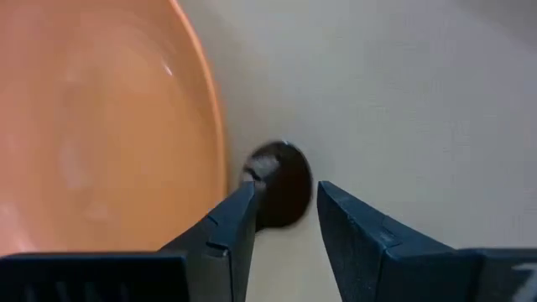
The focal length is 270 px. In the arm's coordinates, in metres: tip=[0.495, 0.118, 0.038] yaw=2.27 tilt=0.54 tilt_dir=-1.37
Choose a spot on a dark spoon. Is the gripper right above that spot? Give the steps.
Dark spoon: at (282, 195)
Going straight down, the gripper lands at: (318, 181)
Error right in the picture: about -0.014 m
Error up in the picture: about -0.006 m
Picture right, in the arm's axes = (cos(yaw), sin(yaw)) = (cos(2.27), sin(2.27)) = (-0.644, 0.765)
Picture up, in the arm's axes = (-sin(yaw), cos(yaw)) = (-0.765, -0.644)
Move = error right * picture right + error up * picture up = -0.014 * (-0.644, 0.765) + (-0.006) * (-0.765, -0.644) = (0.014, -0.007) m
Goal = tip + move = (0.495, 0.118) + (0.014, -0.007) = (0.509, 0.111) m
Distance to move = sqrt(0.014^2 + (-0.007)^2) = 0.016 m
Lined up (within 0.02 m)? 0.016 < 0.02, so yes
